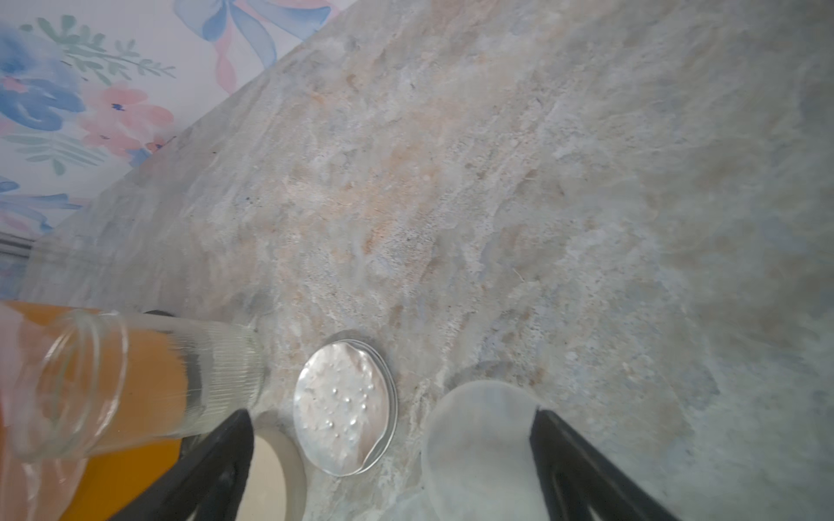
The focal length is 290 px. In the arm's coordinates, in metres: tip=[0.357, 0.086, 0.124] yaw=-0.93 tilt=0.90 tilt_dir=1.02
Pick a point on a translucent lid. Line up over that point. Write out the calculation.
Translucent lid: at (478, 433)
Where the gripper would land: (471, 403)
Error right in the picture ~ 0.003 m
Error up in the picture ~ -0.016 m
Picture right, in the arm's axes = (cos(yaw), sin(yaw)) = (cos(-0.93), sin(-0.93)) = (0.598, -0.802)
Picture up, in the arm's axes = (-sin(yaw), cos(yaw)) = (0.802, 0.598)
Move = error right * picture right + error up * picture up = 0.003 * (0.598, -0.802) + (-0.016) * (0.802, 0.598) = (-0.011, -0.012) m
Target = tip + move = (0.357, 0.086) + (-0.011, -0.012) = (0.346, 0.074) m
Length of the move = sqrt((-0.011)**2 + (-0.012)**2) = 0.016 m
Already lined up (within 0.02 m)? 0.016 < 0.02, so yes
